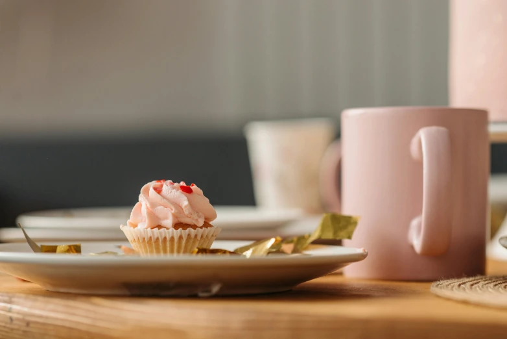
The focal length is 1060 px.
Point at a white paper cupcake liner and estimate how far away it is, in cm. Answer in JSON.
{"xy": [169, 240], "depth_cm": 53.5}
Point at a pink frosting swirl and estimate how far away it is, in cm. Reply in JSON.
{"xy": [170, 206], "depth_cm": 53.7}
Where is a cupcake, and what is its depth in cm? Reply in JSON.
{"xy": [170, 220], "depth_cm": 53.4}
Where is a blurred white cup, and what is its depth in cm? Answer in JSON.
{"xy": [288, 161], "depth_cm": 106.8}
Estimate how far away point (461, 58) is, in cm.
65.5
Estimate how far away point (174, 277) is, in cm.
43.3
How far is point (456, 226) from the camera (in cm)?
54.3
